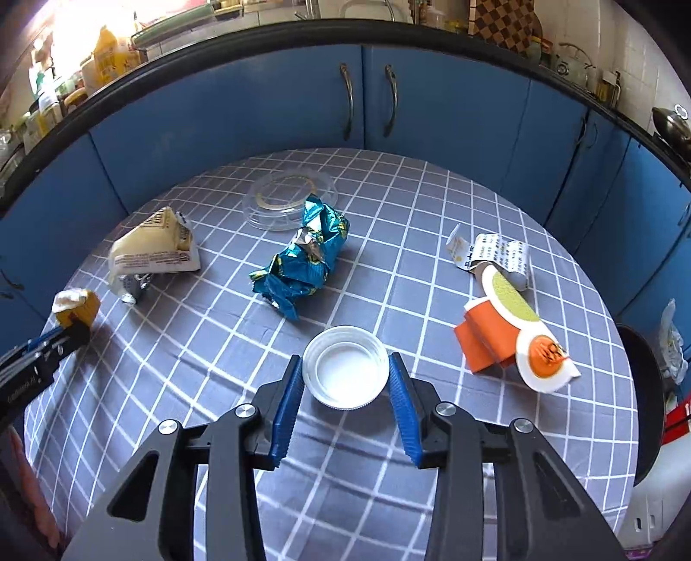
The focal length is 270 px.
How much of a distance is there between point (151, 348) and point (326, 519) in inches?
6.03

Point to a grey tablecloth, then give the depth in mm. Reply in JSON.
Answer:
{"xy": [427, 494], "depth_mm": 95}

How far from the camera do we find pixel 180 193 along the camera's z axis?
26.7 cm

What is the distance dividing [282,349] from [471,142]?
1.620 feet

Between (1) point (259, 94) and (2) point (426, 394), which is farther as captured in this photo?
(1) point (259, 94)

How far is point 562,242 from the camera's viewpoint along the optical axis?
3.149ft

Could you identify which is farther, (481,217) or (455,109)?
(455,109)

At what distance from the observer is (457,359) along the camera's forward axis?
0.137 meters

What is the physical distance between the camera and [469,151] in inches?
16.53

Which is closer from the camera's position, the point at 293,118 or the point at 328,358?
the point at 328,358

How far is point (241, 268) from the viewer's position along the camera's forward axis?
184 mm

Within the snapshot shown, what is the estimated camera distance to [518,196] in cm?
58.1

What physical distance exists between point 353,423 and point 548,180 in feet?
2.787

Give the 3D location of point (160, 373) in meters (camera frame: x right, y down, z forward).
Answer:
(-0.119, 0.052, 0.135)

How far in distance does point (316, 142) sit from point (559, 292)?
1.119 feet

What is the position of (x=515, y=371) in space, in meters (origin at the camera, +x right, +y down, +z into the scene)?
(0.100, 0.046, 0.129)

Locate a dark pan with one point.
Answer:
(643,380)

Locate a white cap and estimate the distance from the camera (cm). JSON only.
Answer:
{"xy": [345, 367], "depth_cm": 12.6}

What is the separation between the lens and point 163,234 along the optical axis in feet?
0.513

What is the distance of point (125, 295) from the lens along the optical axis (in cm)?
16.1
